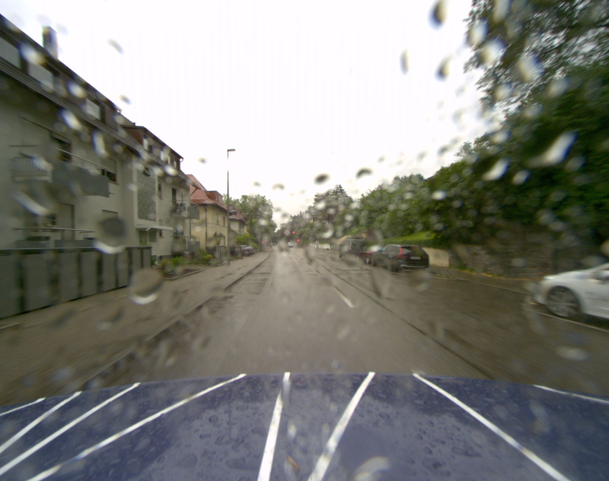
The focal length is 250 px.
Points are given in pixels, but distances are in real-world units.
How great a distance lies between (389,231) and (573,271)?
51.5 ft

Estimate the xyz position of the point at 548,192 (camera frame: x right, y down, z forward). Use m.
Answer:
(9.32, -1.83, 10.39)

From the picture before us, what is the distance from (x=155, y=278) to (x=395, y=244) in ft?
70.4

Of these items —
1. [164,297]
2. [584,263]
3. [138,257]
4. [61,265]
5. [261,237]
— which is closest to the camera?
[61,265]

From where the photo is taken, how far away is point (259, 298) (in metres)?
7.74

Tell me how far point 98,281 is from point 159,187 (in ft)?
42.3

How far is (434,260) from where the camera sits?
16692 millimetres

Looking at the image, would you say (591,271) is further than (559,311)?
Yes

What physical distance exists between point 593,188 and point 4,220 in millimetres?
19172

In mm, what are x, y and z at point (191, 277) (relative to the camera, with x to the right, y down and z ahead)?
(-5487, 1787, 11642)

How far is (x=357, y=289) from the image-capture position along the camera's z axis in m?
10.4

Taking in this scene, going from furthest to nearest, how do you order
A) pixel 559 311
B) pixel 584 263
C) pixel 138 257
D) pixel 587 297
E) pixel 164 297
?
1. pixel 584 263
2. pixel 138 257
3. pixel 164 297
4. pixel 559 311
5. pixel 587 297

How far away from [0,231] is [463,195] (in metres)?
18.4

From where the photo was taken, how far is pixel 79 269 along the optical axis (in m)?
6.24

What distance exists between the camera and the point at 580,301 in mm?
5057

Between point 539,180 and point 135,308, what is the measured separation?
1356cm

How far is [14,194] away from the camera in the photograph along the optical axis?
7.99m

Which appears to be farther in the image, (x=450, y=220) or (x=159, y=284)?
(x=450, y=220)

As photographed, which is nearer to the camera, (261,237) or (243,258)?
(243,258)

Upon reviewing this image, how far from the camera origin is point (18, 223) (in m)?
8.06

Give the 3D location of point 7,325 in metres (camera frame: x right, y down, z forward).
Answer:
(-5.99, 1.70, 4.57)

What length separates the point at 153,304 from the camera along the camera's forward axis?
6.64 m

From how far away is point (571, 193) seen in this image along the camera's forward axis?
910 cm
